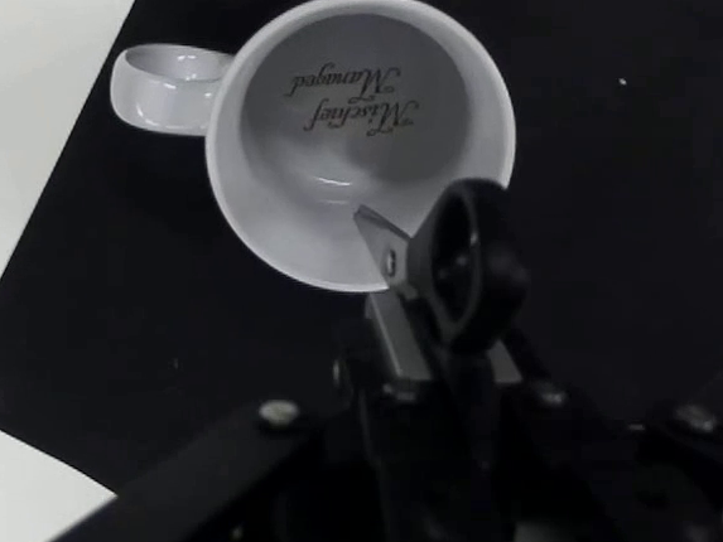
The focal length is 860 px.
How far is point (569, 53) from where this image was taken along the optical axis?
341mm

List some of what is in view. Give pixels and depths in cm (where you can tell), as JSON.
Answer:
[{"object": "mug", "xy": [288, 190]}, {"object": "handle", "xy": [505, 279], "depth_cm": 13.2}]

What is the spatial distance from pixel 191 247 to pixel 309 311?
59 mm

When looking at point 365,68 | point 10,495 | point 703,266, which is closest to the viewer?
point 365,68

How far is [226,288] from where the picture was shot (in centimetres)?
36.9

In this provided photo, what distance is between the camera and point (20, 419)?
0.390 meters

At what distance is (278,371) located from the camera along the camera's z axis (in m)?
0.385

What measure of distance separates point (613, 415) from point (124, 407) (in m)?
0.220

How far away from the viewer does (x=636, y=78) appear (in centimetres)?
34.6

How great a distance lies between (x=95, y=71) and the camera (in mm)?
333

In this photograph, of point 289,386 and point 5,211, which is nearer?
point 5,211

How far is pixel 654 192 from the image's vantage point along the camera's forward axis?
0.363 meters

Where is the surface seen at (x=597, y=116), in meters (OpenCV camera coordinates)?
(0.091, -0.061, 0.350)

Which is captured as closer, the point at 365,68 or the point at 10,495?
the point at 365,68

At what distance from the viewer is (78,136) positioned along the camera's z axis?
34.3cm

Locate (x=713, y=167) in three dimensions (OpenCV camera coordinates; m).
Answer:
(0.137, -0.042, 0.361)

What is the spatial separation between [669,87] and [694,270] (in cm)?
7.8

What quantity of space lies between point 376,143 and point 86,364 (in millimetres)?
165
